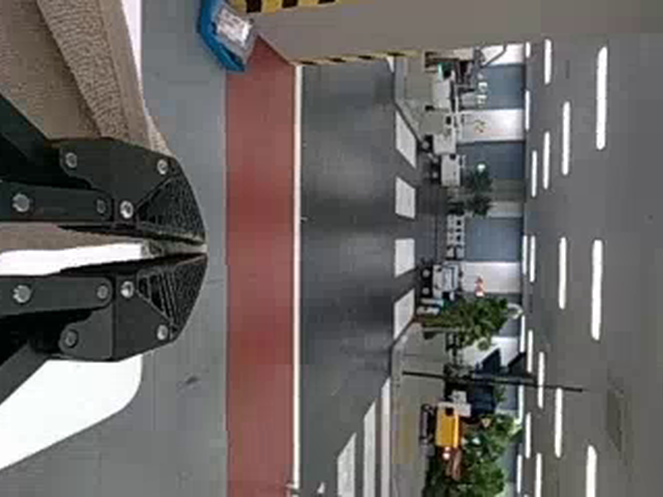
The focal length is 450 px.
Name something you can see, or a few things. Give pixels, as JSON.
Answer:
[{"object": "towel", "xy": [77, 61]}]

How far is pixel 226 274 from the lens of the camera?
2260 millimetres

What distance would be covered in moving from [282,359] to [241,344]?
0.574 m

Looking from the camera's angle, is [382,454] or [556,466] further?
[556,466]

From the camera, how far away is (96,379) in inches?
19.15

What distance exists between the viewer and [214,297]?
214.8cm

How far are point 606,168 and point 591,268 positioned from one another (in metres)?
1.386

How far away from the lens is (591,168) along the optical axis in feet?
19.922

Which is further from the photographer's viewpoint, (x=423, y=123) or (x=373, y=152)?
(x=423, y=123)

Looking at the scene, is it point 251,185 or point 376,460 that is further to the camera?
point 376,460

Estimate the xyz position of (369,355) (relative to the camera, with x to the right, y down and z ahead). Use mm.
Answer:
(450, 1237, 5212)

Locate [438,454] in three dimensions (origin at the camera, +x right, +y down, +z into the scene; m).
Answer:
(2.444, 4.713, 10.137)

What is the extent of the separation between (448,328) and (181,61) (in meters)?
7.427

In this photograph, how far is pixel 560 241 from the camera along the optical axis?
8311mm

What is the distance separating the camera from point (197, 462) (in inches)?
80.65

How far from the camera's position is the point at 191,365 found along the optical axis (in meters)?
1.983

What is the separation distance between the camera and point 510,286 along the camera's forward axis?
575.67 inches

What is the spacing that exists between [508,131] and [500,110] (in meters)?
0.764
